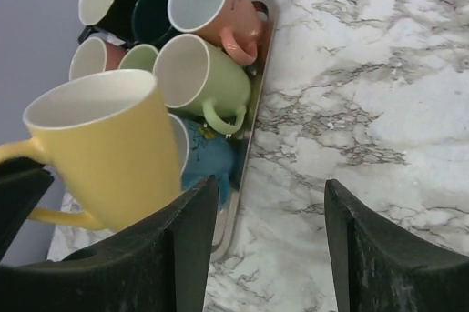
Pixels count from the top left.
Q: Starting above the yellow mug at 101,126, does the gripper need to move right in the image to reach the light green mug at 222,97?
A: yes
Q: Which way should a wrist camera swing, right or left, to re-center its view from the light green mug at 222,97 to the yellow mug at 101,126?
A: left
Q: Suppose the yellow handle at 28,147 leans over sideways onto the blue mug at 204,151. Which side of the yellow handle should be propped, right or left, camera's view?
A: right
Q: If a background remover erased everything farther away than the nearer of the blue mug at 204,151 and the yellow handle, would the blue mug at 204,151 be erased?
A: yes
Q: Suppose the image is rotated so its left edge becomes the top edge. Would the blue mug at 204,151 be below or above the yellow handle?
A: below
